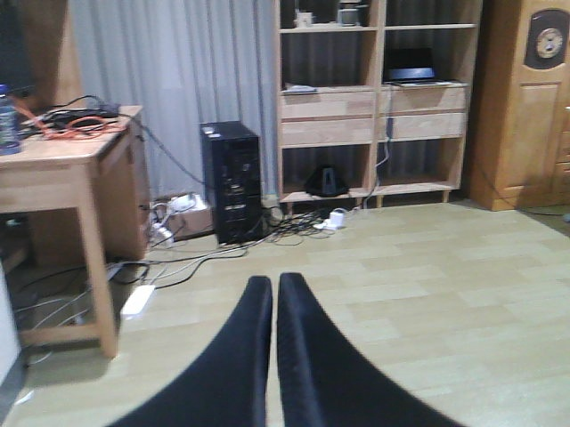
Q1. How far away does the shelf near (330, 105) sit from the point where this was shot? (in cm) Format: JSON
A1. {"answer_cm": 253.4}

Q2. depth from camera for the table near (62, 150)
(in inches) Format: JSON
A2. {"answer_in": 54.8}

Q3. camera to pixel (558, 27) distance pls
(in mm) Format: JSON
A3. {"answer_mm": 2421}

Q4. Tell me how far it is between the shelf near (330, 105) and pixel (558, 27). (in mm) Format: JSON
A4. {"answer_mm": 1300}

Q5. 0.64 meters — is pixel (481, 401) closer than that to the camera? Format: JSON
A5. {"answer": false}

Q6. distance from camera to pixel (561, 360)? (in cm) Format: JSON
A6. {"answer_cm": 145.6}

